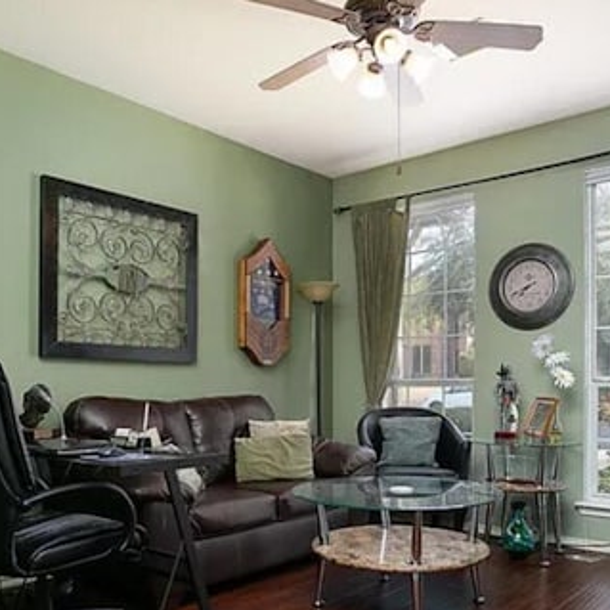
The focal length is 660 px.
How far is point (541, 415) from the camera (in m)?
4.438
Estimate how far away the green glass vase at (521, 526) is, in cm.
404.3
